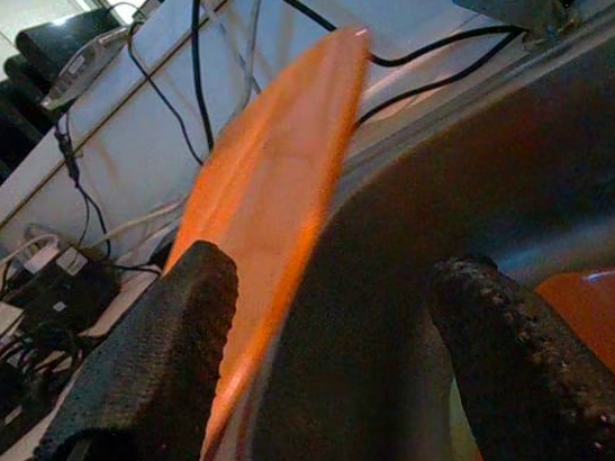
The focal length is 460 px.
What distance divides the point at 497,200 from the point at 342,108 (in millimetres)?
324

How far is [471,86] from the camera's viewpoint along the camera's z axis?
406 millimetres

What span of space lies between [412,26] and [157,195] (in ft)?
1.274

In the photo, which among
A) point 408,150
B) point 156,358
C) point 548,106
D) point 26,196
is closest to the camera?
point 156,358

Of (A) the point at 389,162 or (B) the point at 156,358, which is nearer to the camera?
(B) the point at 156,358

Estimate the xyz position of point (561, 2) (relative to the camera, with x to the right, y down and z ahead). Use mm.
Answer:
(216, -194, 379)

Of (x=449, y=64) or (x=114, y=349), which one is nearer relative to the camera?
(x=114, y=349)

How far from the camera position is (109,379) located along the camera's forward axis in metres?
0.062

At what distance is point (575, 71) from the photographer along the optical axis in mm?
335

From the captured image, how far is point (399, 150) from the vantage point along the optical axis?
0.411 m

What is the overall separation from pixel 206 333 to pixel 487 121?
0.355 meters

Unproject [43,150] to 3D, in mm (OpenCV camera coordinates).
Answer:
(-373, -113, 630)

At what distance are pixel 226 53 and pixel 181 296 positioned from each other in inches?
17.67

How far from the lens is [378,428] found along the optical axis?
341 mm

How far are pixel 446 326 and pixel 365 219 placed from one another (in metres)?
0.324

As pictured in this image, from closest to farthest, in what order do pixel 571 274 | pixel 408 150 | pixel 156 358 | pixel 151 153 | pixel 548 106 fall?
1. pixel 156 358
2. pixel 571 274
3. pixel 548 106
4. pixel 408 150
5. pixel 151 153

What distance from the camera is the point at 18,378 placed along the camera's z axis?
1.790 feet

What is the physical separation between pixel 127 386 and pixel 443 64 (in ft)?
1.451

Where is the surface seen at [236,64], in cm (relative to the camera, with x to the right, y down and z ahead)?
(-7.6, -17.8, 48.1)

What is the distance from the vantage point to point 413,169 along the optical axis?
407mm

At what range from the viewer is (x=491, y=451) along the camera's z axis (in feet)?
0.242

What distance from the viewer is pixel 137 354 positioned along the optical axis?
0.065m

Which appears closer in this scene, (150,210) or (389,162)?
(389,162)
